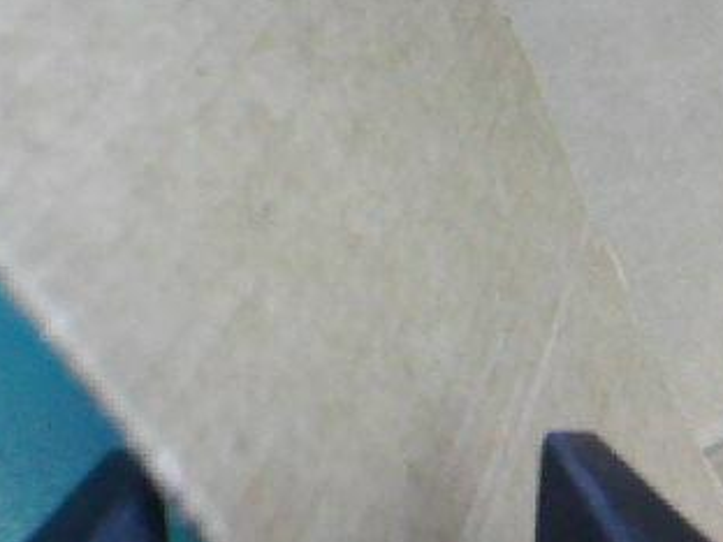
Input: Order the point at (10,436) and the point at (645,503) by distance to the camera: which is closest?
Output: The point at (645,503).
Input: Order the point at (137,508) and the point at (22,448) by distance to the camera: which is closest?
Output: The point at (137,508).
Input: Order the point at (656,341) and the point at (629,517) by distance to the camera: which is closest?
Output: The point at (629,517).
Input: how far the point at (22,448) from the point at (629,517)
Output: 19.7 cm.
Input: In this picture, how far from the camera is the point at (31,478)?
Output: 26.5 cm.
Input: Now find how far the point at (137,508) is from the point at (645,503).
Output: 4.5 cm.
